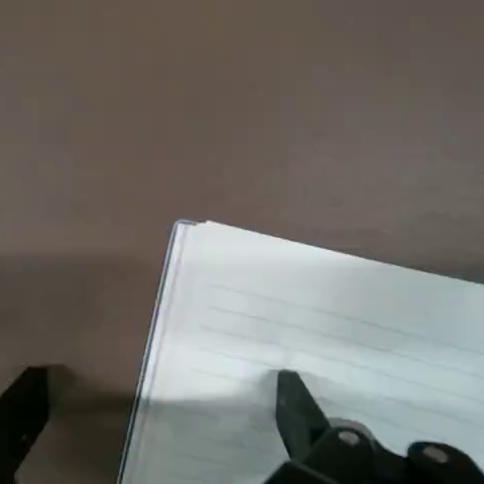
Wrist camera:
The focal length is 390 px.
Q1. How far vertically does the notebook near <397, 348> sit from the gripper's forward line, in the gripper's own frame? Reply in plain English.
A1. For the arm to point straight at the notebook near <397, 348>, its up/down shift in the gripper's own frame is 17mm up.

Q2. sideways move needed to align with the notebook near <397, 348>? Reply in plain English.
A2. Taken left-right from the claw, the notebook near <397, 348> is located 85mm to the right.

